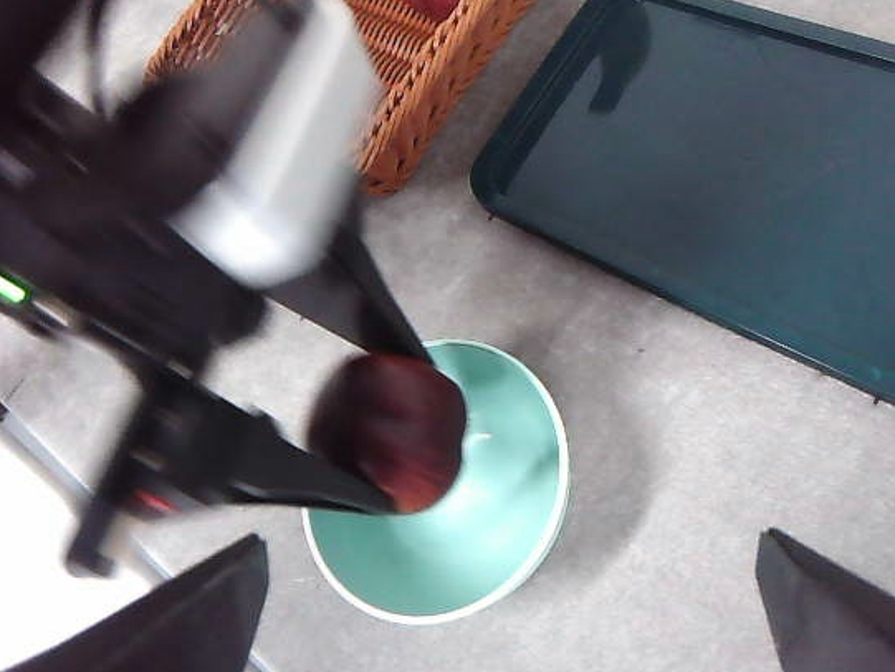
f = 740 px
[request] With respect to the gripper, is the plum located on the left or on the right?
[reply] I'm going with left.
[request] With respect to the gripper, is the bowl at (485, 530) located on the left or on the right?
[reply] I'm going with left.
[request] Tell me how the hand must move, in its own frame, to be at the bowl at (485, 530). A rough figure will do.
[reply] You'd move 0.01 m left, 0.12 m down and 0.20 m forward.
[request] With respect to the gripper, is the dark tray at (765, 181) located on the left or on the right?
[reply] I'm going with right.
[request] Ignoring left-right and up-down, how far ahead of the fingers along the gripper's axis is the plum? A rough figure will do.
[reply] Around 0.11 m forward.
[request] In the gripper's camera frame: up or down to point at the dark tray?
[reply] Up in the wrist-cam view.
